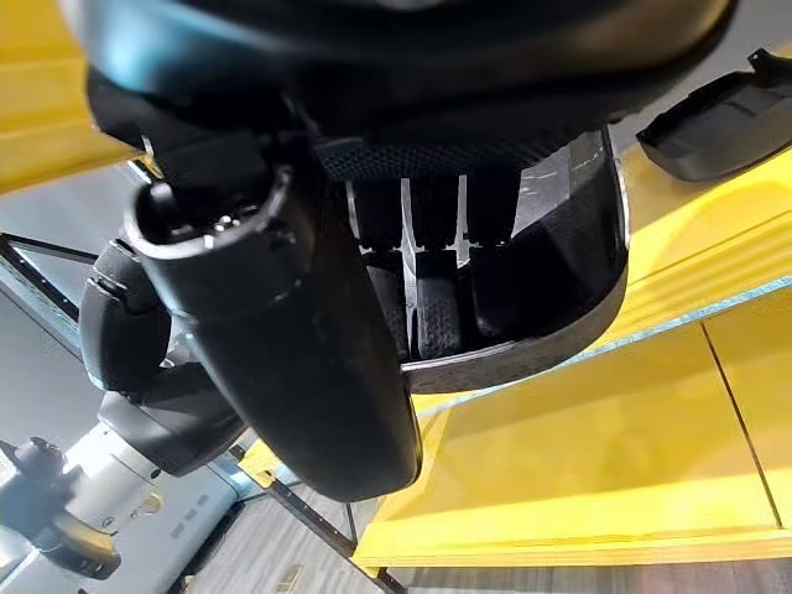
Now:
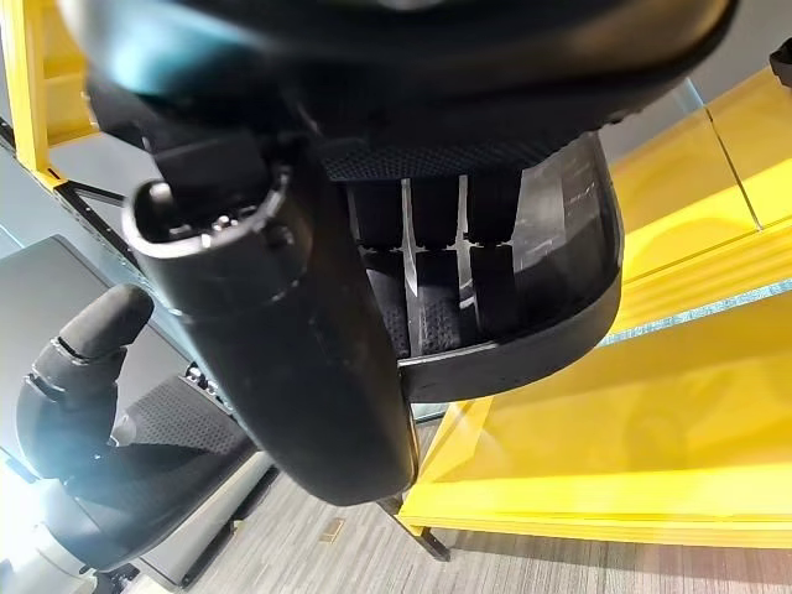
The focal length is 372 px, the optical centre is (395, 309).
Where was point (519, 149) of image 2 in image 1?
on the gripper
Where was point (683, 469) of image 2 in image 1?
[607, 492]
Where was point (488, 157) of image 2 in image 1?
on the gripper
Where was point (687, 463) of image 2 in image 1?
[610, 486]
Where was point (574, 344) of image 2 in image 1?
on the gripper
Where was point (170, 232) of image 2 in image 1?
on the gripper
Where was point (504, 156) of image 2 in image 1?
on the gripper
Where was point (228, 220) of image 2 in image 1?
on the gripper
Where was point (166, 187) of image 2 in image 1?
on the gripper
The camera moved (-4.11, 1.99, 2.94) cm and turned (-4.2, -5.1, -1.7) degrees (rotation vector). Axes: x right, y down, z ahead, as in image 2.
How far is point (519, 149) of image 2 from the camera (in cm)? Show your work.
Same point in image 1: it moves with the camera, so can't triangulate
Depth by eye ~ 6.2 cm
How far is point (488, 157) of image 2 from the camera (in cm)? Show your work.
Same point in image 1: it moves with the camera, so can't triangulate
Depth by eye ~ 6.6 cm
